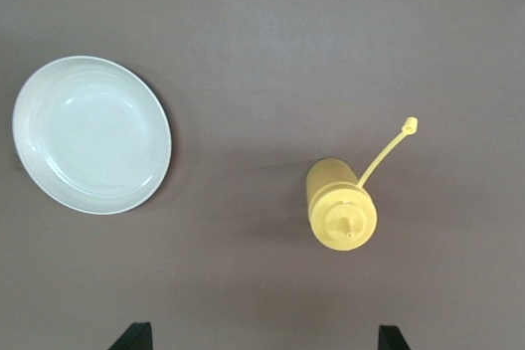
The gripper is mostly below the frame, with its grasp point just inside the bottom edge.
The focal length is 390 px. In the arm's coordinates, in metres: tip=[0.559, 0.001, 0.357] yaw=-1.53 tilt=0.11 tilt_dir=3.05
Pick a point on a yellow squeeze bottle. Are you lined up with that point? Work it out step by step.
Yellow squeeze bottle: pixel (343, 217)
Where the gripper would land: (286, 177)
Gap right in the image ≈ 0.056 m
Gap up in the image ≈ -0.006 m
Image right, in the arm's axes = (cos(yaw), sin(yaw)) = (cos(-1.53), sin(-1.53)) = (0.041, -0.999)
Image up, in the arm's axes = (-sin(yaw), cos(yaw)) = (0.999, 0.041)
Move = gap right · image right + gap up · image up = 0.056 · (0.041, -0.999) + (-0.006) · (0.999, 0.041) = (-0.004, -0.056) m
New position = tip + move = (0.559, 0.001) + (-0.004, -0.056) = (0.555, -0.055) m
Length of the move = √((-0.004)² + (-0.056)²) = 0.056 m
Lined up (within 0.02 m)? 0.056 ≥ 0.02, so no
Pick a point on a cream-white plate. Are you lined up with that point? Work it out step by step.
Cream-white plate: pixel (90, 128)
Where the gripper would land: (286, 177)
Gap right in the image ≈ -0.253 m
Gap up in the image ≈ 0.068 m
Image right, in the arm's axes = (cos(yaw), sin(yaw)) = (cos(-1.53), sin(-1.53)) = (0.041, -0.999)
Image up, in the arm's axes = (-sin(yaw), cos(yaw)) = (0.999, 0.041)
Move = gap right · image right + gap up · image up = -0.253 · (0.041, -0.999) + 0.068 · (0.999, 0.041) = (0.058, 0.256) m
New position = tip + move = (0.559, 0.001) + (0.058, 0.256) = (0.617, 0.257) m
Length of the move = √(0.058² + 0.256²) = 0.262 m
Lined up (within 0.02 m)? 0.262 ≥ 0.02, so no
